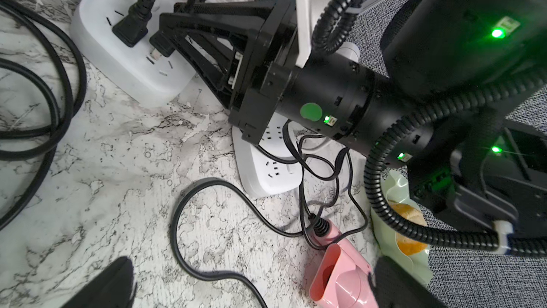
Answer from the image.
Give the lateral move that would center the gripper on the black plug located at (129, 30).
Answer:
9.1 cm to the left
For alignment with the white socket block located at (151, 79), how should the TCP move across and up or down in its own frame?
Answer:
7.9 cm to the left, 3.0 cm up
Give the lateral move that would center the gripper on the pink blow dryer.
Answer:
11.1 cm to the right
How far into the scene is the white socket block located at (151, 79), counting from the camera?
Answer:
20.1 cm
